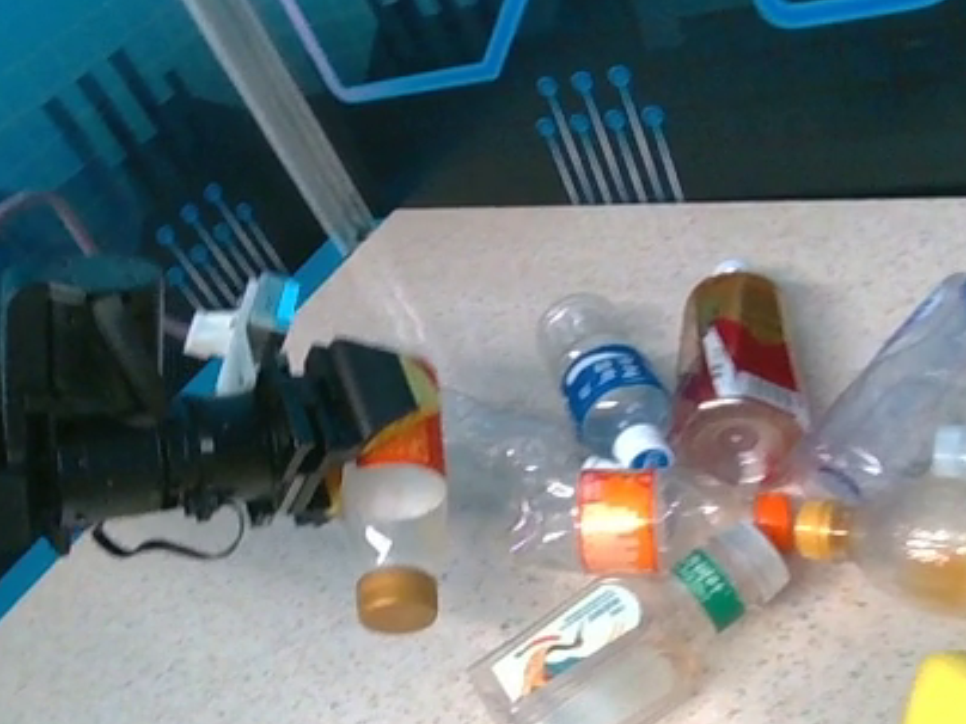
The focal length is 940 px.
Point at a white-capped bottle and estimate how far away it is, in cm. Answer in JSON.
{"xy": [618, 397], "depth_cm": 57.1}
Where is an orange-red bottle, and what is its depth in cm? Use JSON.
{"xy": [740, 405], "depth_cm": 50.3}
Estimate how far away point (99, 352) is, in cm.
39.2
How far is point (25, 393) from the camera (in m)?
0.39
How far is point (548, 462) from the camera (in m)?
0.58
